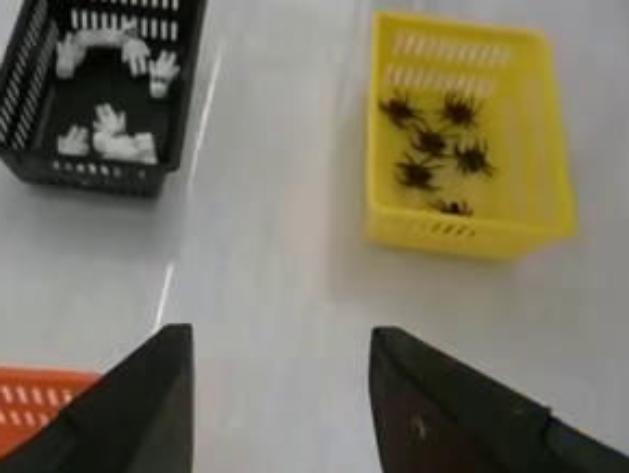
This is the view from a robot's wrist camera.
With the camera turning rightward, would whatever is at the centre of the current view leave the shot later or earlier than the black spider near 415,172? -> Earlier
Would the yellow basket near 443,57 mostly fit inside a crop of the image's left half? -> No
